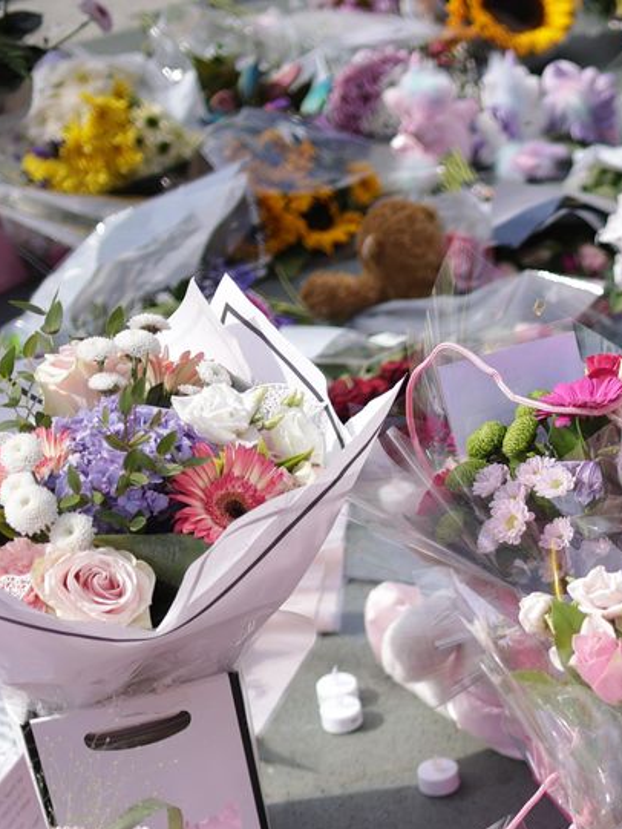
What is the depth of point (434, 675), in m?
2.145
